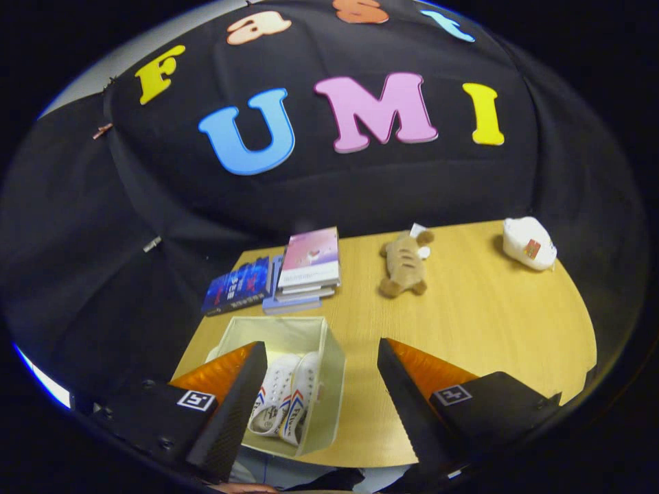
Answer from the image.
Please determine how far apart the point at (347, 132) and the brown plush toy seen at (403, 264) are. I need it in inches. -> 19.4 in
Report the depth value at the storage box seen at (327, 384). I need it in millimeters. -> 289 mm
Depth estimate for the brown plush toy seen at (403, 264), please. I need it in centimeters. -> 55.6 cm
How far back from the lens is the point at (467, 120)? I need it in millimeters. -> 547 mm
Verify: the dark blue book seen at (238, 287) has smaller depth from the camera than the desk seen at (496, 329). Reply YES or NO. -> NO
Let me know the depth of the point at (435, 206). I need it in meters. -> 0.766 m
